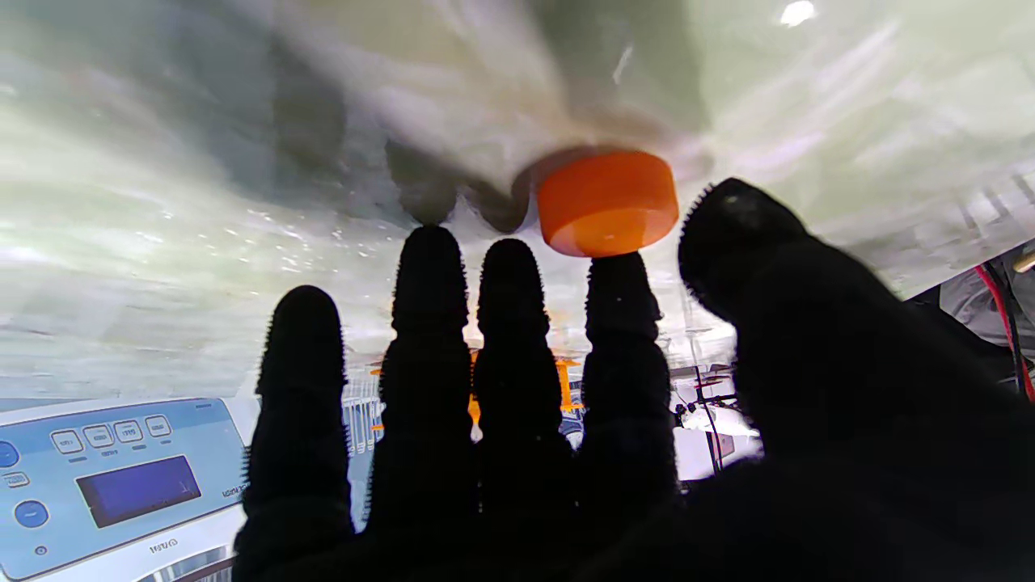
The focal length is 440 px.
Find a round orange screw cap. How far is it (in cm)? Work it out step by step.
Location: (609, 204)
Endpoints: (539, 216), (675, 193)
Size in pixels = √((675 − 539)² + (216 − 193)²) = 138 px
True size ≈ 3.1 cm
Distance = focal length × true size / size in pixels = 440 × 3.1 / 138 = 9.9 cm
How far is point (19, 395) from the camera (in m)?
0.357
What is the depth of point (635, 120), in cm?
8.8
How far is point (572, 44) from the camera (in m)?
0.068
